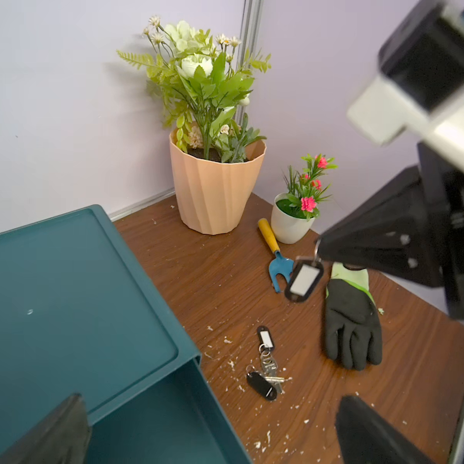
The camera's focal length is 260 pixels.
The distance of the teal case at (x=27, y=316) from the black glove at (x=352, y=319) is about 491 millimetres.
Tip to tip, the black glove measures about 158 millimetres.
